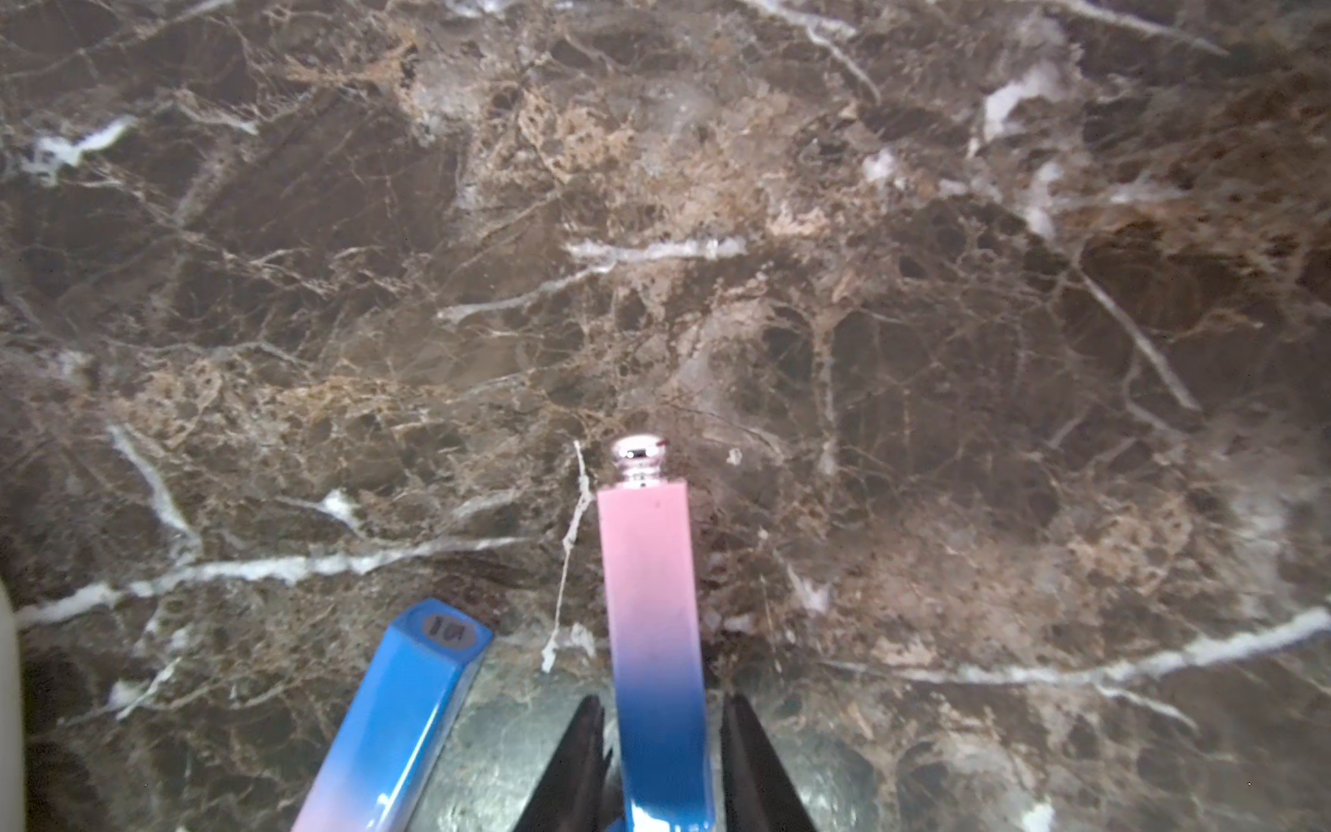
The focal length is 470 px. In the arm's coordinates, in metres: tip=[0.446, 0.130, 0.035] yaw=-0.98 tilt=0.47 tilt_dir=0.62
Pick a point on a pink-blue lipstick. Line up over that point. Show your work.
Pink-blue lipstick: at (649, 577)
Where the gripper would land: (663, 670)
Error right in the picture ≈ -0.003 m
Error up in the picture ≈ 0.019 m
Picture right, in the arm's axes = (cos(yaw), sin(yaw)) = (cos(-0.98), sin(-0.98)) = (0.557, -0.830)
Picture up, in the arm's axes = (-sin(yaw), cos(yaw)) = (0.830, 0.557)
Move = error right * picture right + error up * picture up = -0.003 * (0.557, -0.830) + 0.019 * (0.830, 0.557) = (0.014, 0.013) m
Goal = tip + move = (0.446, 0.130) + (0.014, 0.013) = (0.460, 0.143) m
Distance to move = sqrt(0.014^2 + 0.013^2) = 0.019 m
Lined up to begin with (within 0.02 m)? 0.019 < 0.02, so yes
